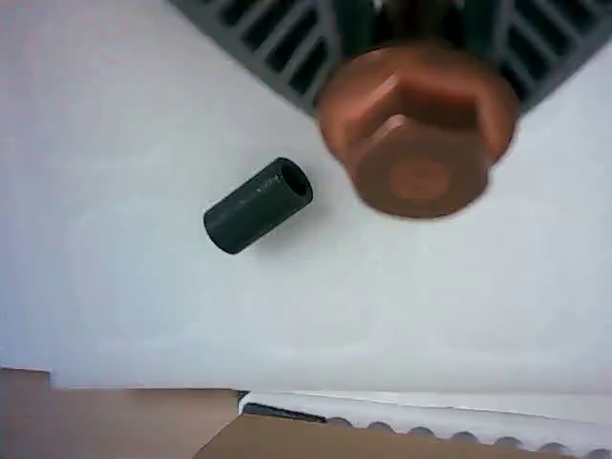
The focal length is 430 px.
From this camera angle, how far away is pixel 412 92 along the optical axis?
0.064 m

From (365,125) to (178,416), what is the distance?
225mm

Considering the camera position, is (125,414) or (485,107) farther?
(125,414)

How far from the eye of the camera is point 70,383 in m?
0.230

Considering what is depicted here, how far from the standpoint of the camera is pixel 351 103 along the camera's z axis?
0.222 ft

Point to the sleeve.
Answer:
(259, 205)

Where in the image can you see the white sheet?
[144,316]

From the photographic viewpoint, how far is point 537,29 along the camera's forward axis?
66 millimetres

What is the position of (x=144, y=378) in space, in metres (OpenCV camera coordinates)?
(-0.088, 0.082, 0.239)

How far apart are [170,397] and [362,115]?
0.729 ft

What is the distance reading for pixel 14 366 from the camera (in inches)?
8.84

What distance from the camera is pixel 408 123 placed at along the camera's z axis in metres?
0.062

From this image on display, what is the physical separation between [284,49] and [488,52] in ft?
0.108

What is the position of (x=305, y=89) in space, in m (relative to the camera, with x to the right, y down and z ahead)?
(0.000, -0.025, 0.077)

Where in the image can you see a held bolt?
(418, 134)

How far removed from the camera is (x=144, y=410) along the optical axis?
236 millimetres

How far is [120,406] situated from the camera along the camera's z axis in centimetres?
23.4
